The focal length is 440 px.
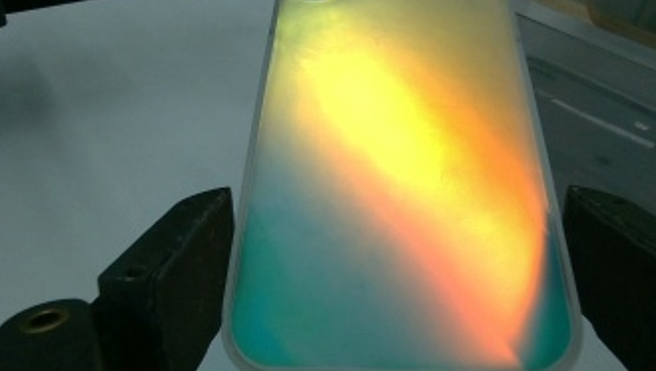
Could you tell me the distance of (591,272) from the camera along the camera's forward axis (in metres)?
0.080

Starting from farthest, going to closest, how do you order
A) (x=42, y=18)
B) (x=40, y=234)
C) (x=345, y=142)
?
1. (x=42, y=18)
2. (x=40, y=234)
3. (x=345, y=142)

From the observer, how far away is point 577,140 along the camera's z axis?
26.7cm

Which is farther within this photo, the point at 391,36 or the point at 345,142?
the point at 391,36

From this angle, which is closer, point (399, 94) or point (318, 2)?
point (399, 94)

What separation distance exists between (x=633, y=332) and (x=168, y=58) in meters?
0.343

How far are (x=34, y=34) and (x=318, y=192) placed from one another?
0.376 meters

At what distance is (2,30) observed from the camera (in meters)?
0.370

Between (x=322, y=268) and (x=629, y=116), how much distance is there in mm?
296

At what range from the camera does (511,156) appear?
0.316 ft

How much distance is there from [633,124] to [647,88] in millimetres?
56

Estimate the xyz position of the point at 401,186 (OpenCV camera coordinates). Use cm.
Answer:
(1.6, 0.0, 9.5)

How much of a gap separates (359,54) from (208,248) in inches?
2.72

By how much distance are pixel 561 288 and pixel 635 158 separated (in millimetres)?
228

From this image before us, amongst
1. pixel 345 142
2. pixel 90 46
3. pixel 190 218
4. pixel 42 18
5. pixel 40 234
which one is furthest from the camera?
pixel 42 18

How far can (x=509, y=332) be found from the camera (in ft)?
0.265

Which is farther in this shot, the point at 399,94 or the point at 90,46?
the point at 90,46

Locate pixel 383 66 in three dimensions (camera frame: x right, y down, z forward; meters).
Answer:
(0.015, -0.032, 0.117)

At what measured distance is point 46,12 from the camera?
1.293 feet

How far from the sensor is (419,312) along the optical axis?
3.30 inches

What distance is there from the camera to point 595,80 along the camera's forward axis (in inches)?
12.51

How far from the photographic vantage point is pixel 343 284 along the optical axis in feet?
0.287

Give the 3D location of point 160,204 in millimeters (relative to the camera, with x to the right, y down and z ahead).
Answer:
(-87, 10, 234)
